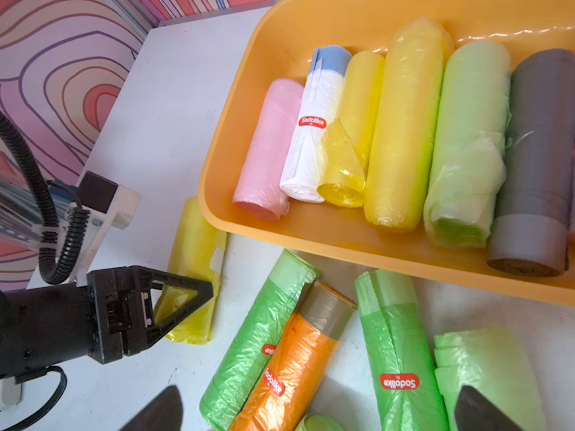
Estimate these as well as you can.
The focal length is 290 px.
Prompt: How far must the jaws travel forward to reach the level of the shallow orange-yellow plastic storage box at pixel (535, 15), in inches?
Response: 9.4 inches

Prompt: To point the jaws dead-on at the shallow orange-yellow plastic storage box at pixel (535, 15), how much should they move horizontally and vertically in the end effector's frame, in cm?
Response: Right: 18.3 centimeters and up: 13.5 centimeters

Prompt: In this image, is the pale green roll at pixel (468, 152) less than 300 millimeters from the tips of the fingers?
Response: Yes

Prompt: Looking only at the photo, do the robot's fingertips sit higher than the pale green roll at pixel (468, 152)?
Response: No

